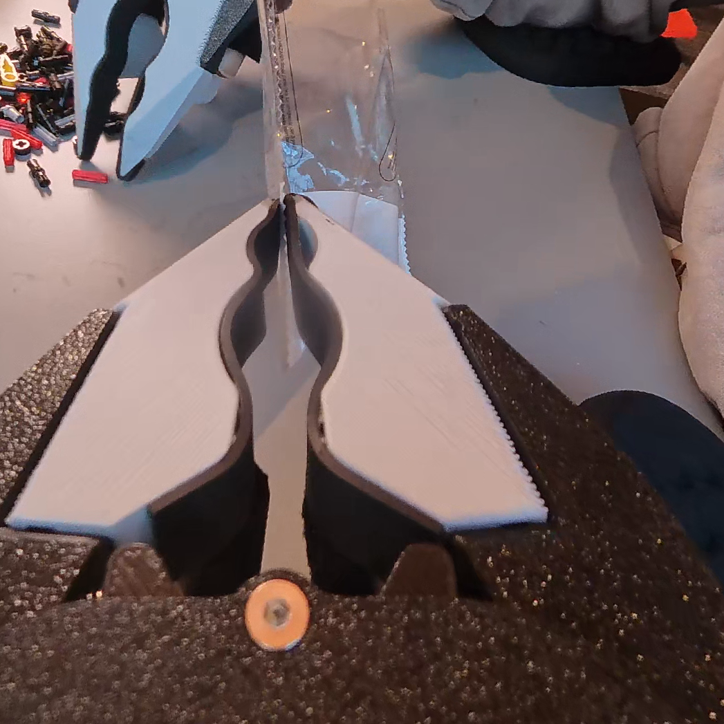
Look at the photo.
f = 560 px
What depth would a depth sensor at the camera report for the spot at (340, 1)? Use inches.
15.3
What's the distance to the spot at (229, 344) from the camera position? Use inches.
3.6
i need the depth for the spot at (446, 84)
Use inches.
14.5
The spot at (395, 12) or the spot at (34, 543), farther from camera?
spot at (395, 12)
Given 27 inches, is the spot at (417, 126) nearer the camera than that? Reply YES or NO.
YES
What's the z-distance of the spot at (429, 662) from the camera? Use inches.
2.2
